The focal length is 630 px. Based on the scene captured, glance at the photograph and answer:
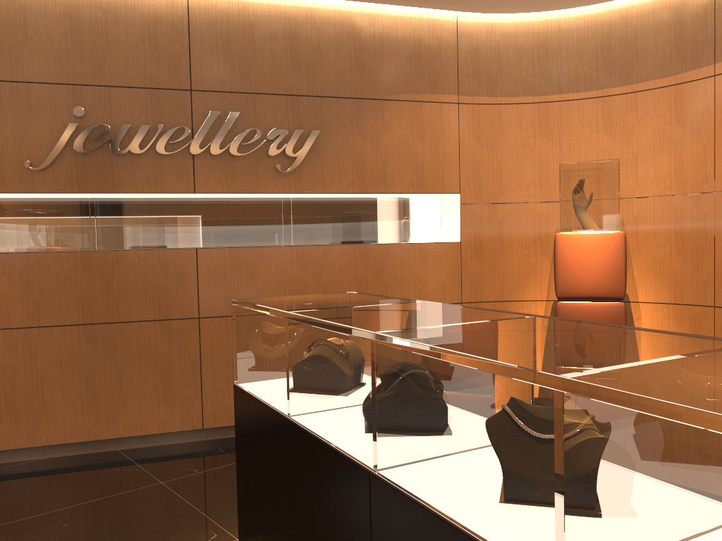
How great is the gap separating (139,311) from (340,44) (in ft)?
8.32

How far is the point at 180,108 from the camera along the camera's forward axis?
4526 mm

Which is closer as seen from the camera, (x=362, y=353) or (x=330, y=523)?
(x=362, y=353)

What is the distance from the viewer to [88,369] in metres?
4.40

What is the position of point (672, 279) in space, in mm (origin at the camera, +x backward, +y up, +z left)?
(-4802, -68, -2396)

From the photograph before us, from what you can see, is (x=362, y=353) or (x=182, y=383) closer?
(x=362, y=353)

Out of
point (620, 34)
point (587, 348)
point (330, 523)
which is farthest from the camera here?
point (620, 34)

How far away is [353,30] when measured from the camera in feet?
16.1

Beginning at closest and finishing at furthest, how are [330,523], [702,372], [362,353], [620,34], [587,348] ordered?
[702,372] < [587,348] < [362,353] < [330,523] < [620,34]

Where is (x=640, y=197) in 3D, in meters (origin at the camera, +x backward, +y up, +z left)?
(-4.95, 0.58, -2.21)

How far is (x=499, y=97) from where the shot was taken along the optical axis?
525 cm

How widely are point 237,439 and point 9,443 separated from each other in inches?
96.4

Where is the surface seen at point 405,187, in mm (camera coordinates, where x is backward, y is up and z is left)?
(-5068, 672, -357)

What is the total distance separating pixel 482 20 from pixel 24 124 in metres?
3.60

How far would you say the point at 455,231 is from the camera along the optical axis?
5223 mm

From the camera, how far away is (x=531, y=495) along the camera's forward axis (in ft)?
3.71

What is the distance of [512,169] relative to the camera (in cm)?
528

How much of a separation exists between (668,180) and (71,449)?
484cm

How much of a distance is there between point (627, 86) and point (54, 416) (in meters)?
4.96

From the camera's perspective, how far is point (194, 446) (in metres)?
4.58

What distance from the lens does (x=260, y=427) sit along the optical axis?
8.05 ft

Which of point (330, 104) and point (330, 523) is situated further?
point (330, 104)

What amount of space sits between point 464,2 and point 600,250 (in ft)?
7.18
